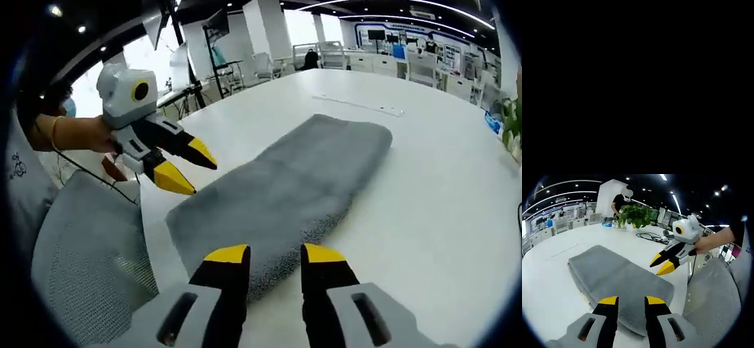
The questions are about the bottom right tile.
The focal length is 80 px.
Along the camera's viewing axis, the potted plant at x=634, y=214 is 58.3 cm out.
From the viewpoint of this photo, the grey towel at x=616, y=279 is 22.5 cm away.
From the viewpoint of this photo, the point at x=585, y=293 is 16.1 cm away.
